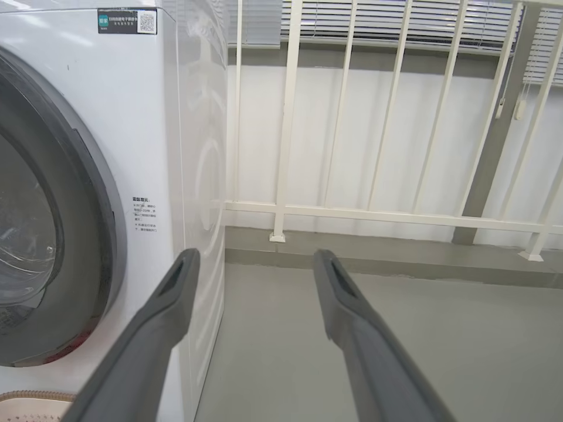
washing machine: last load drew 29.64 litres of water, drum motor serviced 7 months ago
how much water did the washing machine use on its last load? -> the washing machine used 29.64 litres of water on its last load.
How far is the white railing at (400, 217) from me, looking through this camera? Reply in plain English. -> I'd estimate 1230 mm.
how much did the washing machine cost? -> can't tell from the photo
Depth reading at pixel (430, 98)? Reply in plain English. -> Pixel (430, 98) sits about 1167 mm away.
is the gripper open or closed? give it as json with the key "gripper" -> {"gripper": "open"}
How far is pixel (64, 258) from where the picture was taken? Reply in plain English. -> Approximately 327 mm.
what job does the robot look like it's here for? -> probably doing laundry
